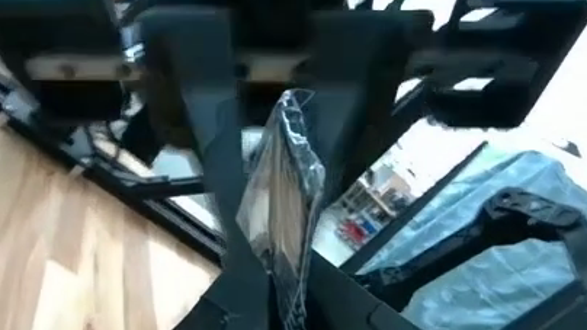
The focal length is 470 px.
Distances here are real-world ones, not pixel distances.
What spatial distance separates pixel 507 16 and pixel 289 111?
11.8cm

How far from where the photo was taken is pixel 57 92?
0.175m

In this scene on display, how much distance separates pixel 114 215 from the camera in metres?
0.583

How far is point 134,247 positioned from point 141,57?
460mm

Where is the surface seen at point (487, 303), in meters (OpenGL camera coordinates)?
(0.736, -0.532, -1.895)

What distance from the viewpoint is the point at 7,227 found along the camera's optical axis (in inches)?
15.71

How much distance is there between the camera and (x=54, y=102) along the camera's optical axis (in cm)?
17.6

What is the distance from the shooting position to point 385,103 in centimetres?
16.6

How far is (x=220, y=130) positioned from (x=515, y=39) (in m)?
0.108

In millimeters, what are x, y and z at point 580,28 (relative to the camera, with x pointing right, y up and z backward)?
(87, 41, -157)

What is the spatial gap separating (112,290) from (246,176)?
395 millimetres

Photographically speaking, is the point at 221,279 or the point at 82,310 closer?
the point at 221,279

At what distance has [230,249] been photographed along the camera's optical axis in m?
0.108

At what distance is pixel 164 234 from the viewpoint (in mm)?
665

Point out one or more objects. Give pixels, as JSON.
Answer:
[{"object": "clear wrapper", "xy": [281, 214]}]

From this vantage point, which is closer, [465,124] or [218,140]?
[218,140]

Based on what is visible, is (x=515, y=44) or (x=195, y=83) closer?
(x=195, y=83)

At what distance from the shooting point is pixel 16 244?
391mm
